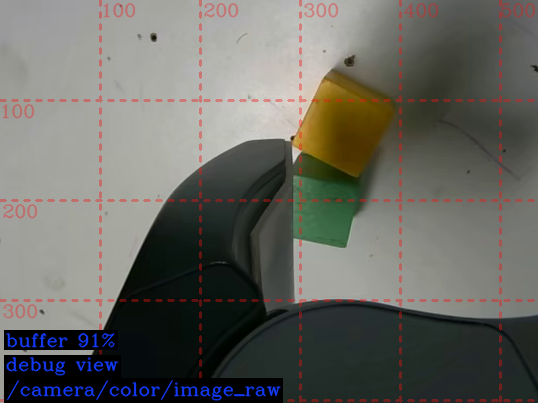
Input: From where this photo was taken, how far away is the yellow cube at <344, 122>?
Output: ~21.0 centimeters
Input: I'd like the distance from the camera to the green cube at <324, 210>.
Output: ~23.0 centimeters
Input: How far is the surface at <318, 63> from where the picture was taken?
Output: ~23.6 centimeters
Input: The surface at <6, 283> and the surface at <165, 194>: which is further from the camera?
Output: the surface at <6, 283>
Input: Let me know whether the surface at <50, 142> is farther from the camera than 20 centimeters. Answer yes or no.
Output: yes
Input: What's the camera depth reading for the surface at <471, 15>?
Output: ~21.0 centimeters
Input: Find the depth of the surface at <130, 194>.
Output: ~30.0 centimeters
